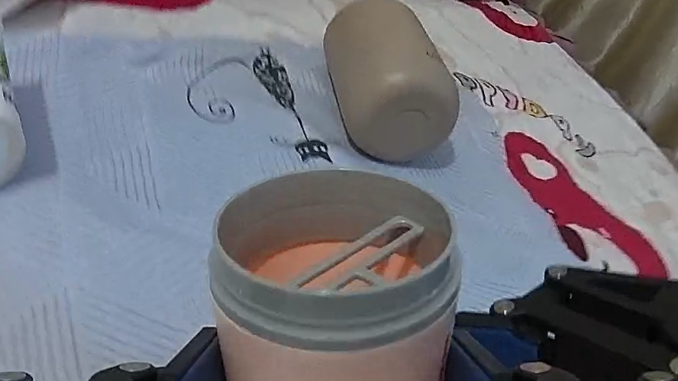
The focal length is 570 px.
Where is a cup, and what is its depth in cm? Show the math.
Location: (333, 272)
Endpoints: (217, 328), (452, 326)
Span in pixels = sqrt((452 - 217)^2 + (328 - 326)^2) = 235 px
Physical span ≈ 5.2 cm
Depth = focal length * physical span / span in pixels = 570 * 5.2 / 235 = 12.6 cm
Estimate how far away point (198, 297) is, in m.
0.25
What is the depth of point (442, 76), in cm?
34.3
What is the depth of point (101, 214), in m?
0.26
